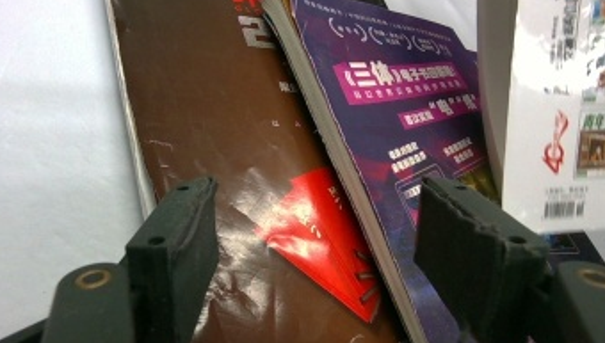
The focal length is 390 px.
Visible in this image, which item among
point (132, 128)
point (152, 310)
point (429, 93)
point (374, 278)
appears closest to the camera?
point (152, 310)

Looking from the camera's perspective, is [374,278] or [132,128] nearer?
[132,128]

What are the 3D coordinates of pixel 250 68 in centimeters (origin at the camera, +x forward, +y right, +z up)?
(19.8, -2.7, 5.3)

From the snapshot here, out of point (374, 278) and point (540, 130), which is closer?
point (374, 278)

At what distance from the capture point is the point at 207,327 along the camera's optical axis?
0.127 metres

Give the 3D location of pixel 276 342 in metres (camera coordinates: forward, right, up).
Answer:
(0.137, -0.009, -0.061)

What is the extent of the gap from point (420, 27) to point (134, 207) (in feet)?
0.789

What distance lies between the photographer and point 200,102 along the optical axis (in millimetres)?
171

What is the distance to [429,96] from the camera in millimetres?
242

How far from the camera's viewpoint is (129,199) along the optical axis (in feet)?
0.456

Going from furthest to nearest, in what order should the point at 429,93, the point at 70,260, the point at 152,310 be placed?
the point at 429,93
the point at 70,260
the point at 152,310

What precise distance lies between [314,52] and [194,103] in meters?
0.066

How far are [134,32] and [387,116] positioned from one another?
0.130 m

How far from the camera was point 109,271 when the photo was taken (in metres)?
0.065

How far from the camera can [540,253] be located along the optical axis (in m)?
0.071

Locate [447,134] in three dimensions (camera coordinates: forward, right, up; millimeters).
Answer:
(232, 86, 22)

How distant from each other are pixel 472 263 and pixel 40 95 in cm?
15.4

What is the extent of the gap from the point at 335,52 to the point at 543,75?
0.114 meters

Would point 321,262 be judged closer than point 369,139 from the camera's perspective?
Yes

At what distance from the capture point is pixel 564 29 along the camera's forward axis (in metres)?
0.212

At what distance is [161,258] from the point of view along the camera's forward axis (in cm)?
6.5

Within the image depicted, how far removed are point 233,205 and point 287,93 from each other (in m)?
0.075

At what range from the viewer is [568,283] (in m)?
0.064
